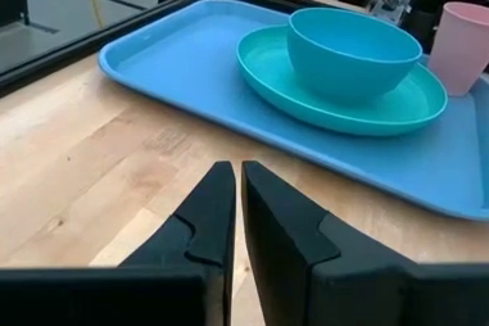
Q1. For alignment with the tray @ 443,166, what lateral step should the arm take (cm)? Answer in JSON. Positive means left.
A1. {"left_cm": -23.6}

Q2. Is the turquoise plate @ 406,109 to your left, gripper-wise? Answer in JSON.
A2. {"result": false}

